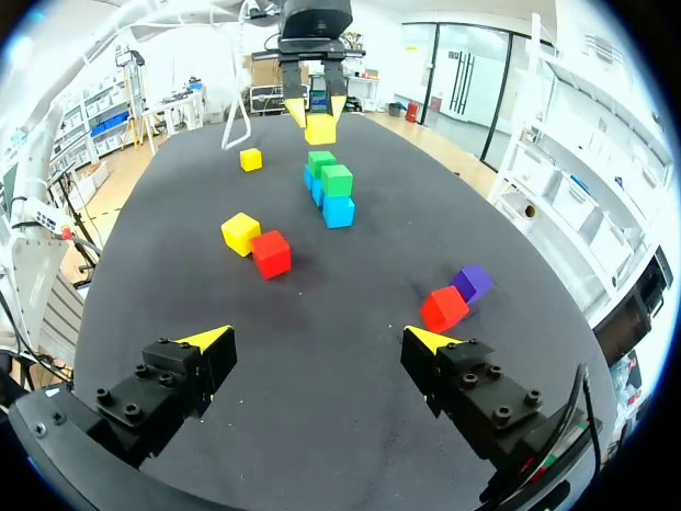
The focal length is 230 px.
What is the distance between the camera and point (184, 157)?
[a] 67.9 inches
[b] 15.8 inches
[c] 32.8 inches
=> [b]
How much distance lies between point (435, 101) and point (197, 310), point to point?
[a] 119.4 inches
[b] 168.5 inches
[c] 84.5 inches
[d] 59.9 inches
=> [b]
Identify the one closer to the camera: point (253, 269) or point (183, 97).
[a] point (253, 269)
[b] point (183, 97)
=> [a]
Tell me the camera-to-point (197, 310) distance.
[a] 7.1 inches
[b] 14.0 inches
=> [a]
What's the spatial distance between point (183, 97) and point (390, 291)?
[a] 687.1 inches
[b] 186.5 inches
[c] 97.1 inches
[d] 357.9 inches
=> [c]
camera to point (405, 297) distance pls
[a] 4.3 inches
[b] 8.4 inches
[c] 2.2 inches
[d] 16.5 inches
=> [b]
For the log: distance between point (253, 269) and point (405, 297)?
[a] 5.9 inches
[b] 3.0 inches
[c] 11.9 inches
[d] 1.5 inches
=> [a]
